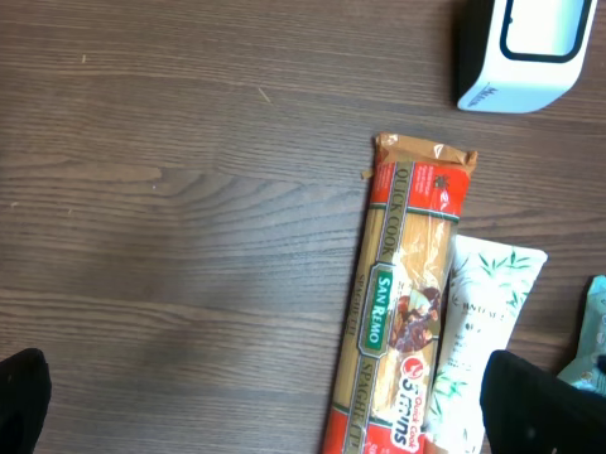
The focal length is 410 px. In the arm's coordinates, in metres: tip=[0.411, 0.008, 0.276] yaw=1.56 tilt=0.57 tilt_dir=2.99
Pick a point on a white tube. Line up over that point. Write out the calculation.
White tube: pixel (495, 269)
Spot straight below the gripper: (231, 297)
Error right in the image ≈ 0.232 m
Error up in the image ≈ 0.027 m
Image right, in the arm's axes = (cos(yaw), sin(yaw)) = (cos(1.56), sin(1.56)) = (0.011, 1.000)
Image up, in the arm's axes = (-sin(yaw), cos(yaw)) = (-1.000, 0.011)
Move = error right × image right + error up × image up = 0.232 × (0.011, 1.000) + 0.027 × (-1.000, 0.011) = (-0.024, 0.232) m
Target = tip + move = (0.411, 0.008) + (-0.024, 0.232) = (0.387, 0.240) m
Distance to move = √((-0.024)² + 0.232²) = 0.233 m
Lined up to begin with (within 0.02 m)? 0.233 ≥ 0.02, so no
